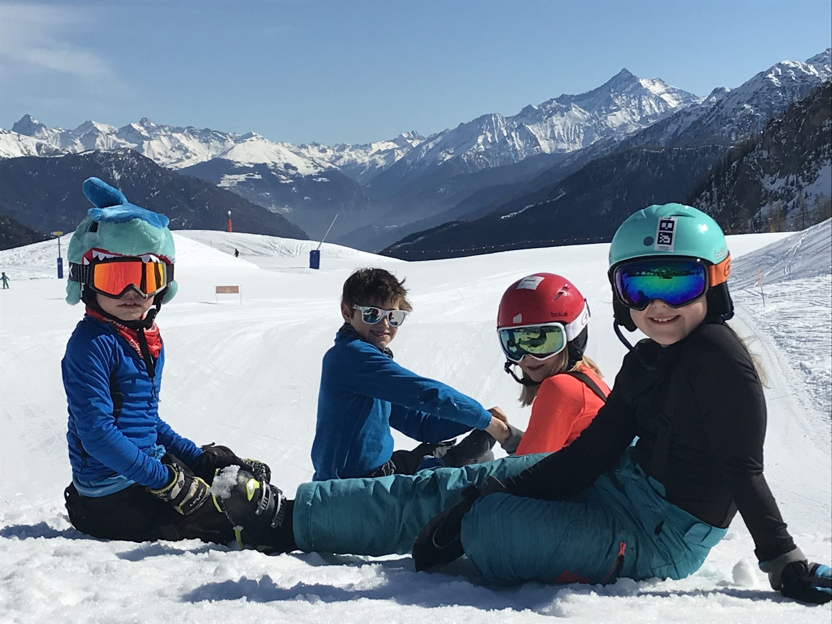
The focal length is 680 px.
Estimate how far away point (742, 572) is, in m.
2.758
